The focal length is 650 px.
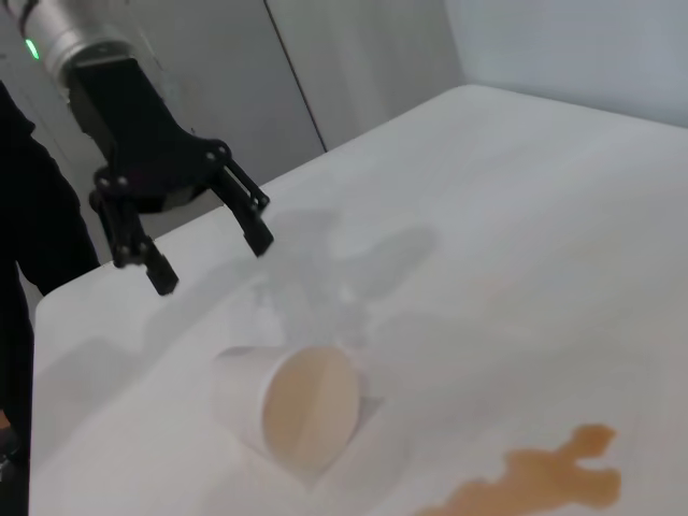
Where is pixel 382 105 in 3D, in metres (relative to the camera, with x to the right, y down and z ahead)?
(0.066, -0.327, 1.386)

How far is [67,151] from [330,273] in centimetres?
137.2

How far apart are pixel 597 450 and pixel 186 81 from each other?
159.0cm

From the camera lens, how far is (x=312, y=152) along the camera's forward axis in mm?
1871

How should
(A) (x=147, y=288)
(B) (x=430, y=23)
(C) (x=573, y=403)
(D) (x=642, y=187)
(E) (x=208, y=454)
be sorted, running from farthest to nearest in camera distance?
(B) (x=430, y=23)
(A) (x=147, y=288)
(D) (x=642, y=187)
(E) (x=208, y=454)
(C) (x=573, y=403)

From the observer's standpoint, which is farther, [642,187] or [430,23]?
[430,23]

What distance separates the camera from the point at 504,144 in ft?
2.195

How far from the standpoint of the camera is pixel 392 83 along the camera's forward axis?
50.96 inches

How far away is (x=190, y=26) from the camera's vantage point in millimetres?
1651

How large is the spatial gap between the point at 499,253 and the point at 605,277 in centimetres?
8.7

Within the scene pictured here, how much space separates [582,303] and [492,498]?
15.7 cm

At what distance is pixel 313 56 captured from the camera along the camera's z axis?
156.7 cm

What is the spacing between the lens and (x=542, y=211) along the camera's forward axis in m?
0.538

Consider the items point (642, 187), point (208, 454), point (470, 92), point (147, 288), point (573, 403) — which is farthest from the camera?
point (470, 92)

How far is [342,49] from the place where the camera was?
141.5 centimetres

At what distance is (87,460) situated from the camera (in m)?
0.454

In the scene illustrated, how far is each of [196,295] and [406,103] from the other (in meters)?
0.802

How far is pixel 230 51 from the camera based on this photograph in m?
1.697

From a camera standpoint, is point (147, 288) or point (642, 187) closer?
point (642, 187)

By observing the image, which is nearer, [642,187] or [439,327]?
[439,327]

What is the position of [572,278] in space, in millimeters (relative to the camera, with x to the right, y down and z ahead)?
(153, 13, 452)

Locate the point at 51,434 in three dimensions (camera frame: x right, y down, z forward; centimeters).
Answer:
(-22.6, 13.2, 49.6)

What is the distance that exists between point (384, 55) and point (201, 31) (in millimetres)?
621
